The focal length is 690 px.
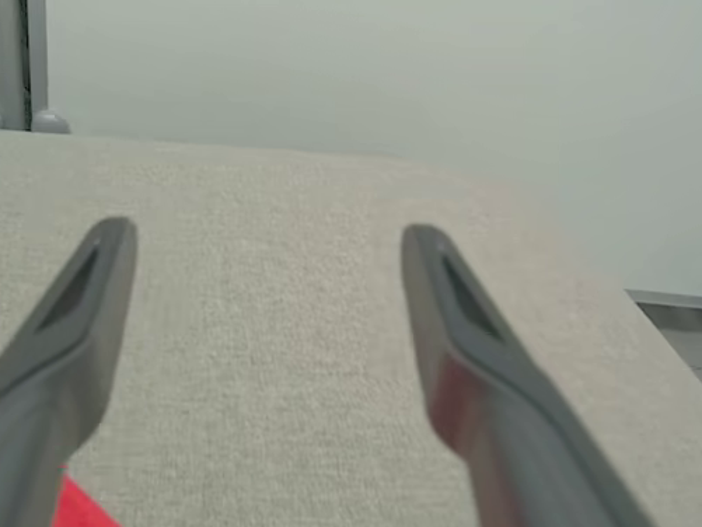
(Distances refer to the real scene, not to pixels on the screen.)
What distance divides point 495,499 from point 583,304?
0.35 meters

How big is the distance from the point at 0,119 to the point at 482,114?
53.9cm

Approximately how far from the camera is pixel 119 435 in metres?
0.26

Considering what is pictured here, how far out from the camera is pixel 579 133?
0.83m

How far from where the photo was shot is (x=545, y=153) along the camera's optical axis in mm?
842

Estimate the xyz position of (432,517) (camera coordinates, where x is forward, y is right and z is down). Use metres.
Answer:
(0.264, 0.029, 0.093)

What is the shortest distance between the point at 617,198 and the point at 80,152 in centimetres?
70.1

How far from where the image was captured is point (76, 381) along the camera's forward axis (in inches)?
3.18

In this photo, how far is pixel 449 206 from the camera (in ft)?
1.51

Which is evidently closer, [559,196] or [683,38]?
[683,38]

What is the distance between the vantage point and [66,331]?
0.266 ft

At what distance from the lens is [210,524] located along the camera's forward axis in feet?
0.79

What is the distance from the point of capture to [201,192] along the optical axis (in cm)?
40.9

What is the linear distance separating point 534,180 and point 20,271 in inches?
26.59

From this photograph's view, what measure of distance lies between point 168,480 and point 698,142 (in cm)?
82.9

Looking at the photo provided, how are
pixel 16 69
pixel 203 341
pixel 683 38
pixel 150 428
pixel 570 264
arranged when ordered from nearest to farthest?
pixel 150 428
pixel 203 341
pixel 570 264
pixel 16 69
pixel 683 38

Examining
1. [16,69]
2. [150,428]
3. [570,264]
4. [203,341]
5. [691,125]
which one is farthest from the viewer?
[691,125]

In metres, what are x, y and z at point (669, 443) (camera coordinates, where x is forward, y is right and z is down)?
(0.330, 0.142, 0.080)

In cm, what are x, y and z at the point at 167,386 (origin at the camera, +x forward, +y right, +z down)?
(27.9, -7.5, 5.0)

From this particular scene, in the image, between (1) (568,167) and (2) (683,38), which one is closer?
(2) (683,38)

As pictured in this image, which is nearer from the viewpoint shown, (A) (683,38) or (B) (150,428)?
(B) (150,428)

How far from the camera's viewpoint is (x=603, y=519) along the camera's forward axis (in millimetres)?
68

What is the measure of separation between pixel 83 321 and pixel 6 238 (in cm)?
28.3
